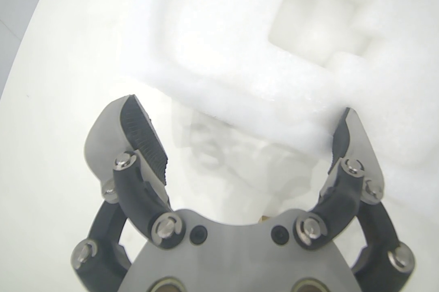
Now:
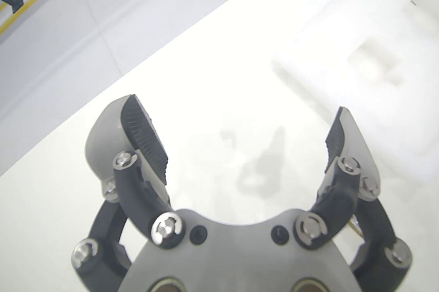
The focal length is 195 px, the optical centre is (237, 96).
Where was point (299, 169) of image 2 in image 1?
[220, 200]
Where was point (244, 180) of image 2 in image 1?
hidden
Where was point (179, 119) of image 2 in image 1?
[59, 179]
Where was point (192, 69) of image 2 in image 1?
[43, 109]
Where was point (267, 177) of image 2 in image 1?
hidden
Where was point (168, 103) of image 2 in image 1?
[39, 163]
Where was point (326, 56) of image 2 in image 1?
[195, 28]
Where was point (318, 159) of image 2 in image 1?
[239, 181]
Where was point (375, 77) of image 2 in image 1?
[280, 39]
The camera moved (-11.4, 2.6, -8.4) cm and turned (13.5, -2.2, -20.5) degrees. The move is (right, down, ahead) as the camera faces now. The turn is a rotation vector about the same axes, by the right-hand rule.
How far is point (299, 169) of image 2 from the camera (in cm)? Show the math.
In image 1: (220, 200)
Lens distortion: small
Corrected for the turn = (220, 200) rotated by (-13.5, 2.2, 20.5) degrees = (175, 252)
Shift in x = 175 - 299 = -124 px
Pixels from centre = 175 - 237 = -62 px
Depth = (focal length × move right - pixels from centre × move ahead) / shift = (195 × (-11.4) - (-62) × (-8.4)) / (-124) = (-2223 - 520.8) / (-124) = -2743.8 / (-124) = 22.1 cm
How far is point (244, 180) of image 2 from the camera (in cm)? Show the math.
In image 1: hidden, so can't triangulate
Depth ≈ 22.5 cm
